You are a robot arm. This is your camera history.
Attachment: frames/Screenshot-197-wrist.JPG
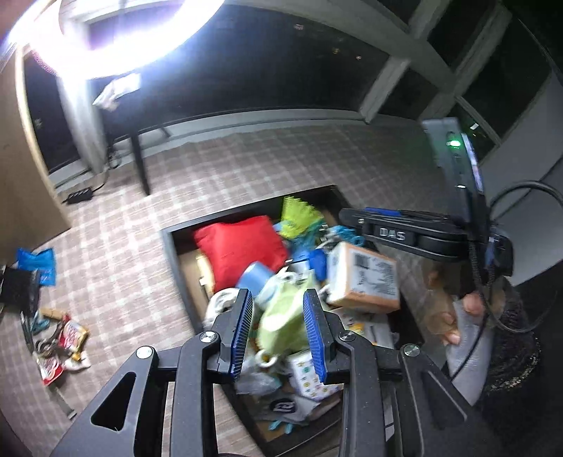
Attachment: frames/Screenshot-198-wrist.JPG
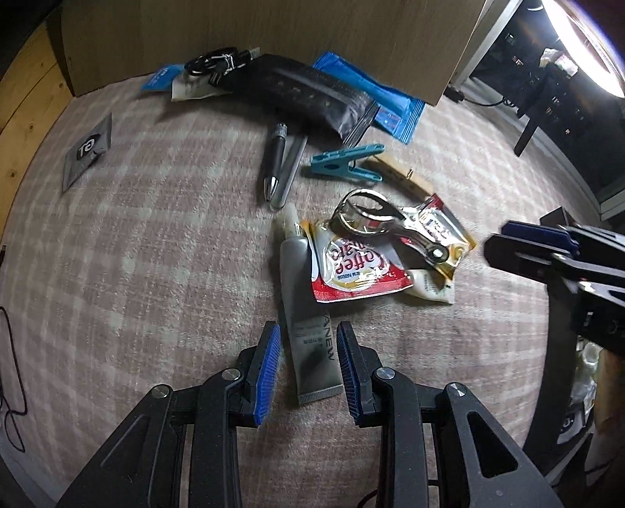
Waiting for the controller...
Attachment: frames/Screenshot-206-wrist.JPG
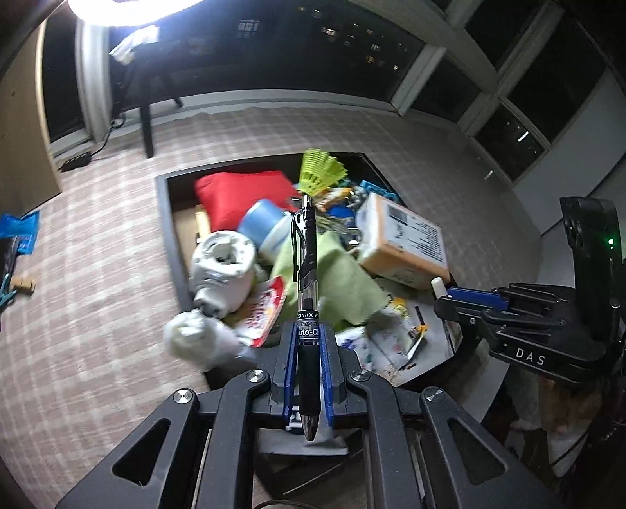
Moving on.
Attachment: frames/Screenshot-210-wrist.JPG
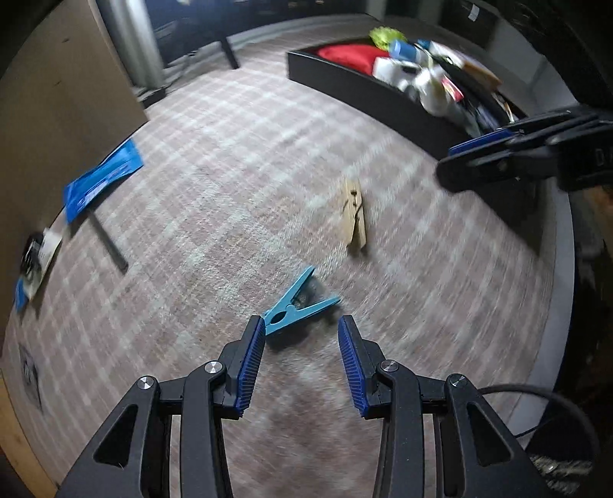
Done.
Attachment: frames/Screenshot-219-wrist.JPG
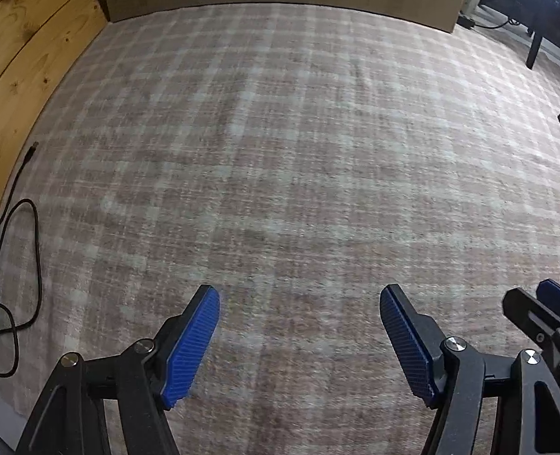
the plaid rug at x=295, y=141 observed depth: 22 cm
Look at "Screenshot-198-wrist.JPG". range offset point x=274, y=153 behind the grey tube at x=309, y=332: 2 cm
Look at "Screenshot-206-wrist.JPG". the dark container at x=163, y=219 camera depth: 21 cm
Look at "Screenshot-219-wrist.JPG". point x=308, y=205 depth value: 20 cm
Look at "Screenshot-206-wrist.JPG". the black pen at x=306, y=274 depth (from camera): 13 cm
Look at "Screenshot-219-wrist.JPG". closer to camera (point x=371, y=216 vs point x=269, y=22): point x=371, y=216
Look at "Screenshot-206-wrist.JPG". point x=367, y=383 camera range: 7 cm
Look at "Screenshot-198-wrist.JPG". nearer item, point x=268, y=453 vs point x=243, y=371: point x=243, y=371
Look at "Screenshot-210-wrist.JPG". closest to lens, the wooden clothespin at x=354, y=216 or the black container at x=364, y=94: the wooden clothespin
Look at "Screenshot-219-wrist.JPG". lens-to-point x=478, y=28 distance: 31 cm
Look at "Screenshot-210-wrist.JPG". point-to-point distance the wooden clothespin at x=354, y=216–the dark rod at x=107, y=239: 23 cm
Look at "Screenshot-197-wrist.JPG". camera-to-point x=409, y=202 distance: 54 cm
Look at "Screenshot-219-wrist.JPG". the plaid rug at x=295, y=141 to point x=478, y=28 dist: 45 cm
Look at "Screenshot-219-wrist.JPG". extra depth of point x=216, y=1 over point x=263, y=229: 10 cm
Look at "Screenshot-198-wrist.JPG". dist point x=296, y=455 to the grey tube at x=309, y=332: 8 cm
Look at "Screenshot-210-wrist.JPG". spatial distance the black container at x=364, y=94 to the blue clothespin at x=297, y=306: 23 cm
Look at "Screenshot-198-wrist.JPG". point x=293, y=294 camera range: 13 cm
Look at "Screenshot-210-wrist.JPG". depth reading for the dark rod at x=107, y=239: 17 cm
